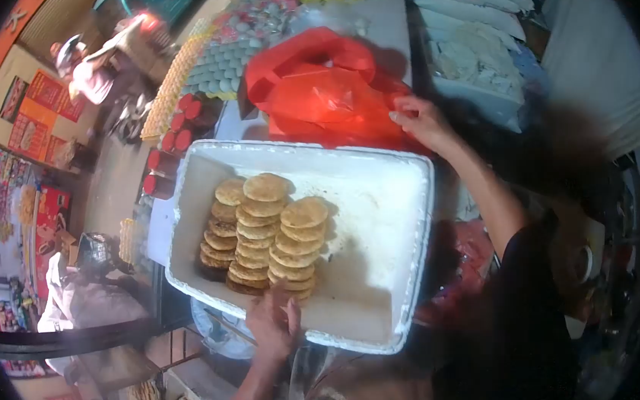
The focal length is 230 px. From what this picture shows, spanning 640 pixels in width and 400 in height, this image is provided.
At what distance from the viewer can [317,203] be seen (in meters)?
0.53

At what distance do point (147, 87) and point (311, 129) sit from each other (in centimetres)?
223.4

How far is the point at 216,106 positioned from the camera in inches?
27.23

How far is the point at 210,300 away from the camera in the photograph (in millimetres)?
391

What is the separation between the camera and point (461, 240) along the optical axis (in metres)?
0.49

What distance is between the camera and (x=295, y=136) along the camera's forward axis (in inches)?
19.09

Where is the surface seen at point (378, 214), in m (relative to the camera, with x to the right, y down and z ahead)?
(0.134, 0.034, 0.522)

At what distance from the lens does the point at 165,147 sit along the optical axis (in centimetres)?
62.4

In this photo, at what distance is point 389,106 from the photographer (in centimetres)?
47.0

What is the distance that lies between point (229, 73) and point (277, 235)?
55.6cm

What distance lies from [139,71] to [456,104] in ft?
8.10

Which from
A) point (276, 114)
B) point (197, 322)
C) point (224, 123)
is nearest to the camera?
point (276, 114)

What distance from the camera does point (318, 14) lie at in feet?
2.12

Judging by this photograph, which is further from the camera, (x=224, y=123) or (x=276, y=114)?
(x=224, y=123)

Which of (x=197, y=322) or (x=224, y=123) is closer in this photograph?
(x=224, y=123)

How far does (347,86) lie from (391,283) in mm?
437

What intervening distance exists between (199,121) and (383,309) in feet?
2.38

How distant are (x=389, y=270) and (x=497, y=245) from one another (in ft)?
0.85

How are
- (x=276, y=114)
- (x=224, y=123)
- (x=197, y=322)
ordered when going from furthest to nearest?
(x=197, y=322), (x=224, y=123), (x=276, y=114)

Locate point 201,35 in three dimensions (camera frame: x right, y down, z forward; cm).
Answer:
(-83.3, -115.8, 118.3)

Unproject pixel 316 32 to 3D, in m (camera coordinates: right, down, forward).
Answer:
(-0.008, -0.462, 0.524)

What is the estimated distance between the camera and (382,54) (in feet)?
2.04

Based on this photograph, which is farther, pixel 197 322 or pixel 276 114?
pixel 197 322
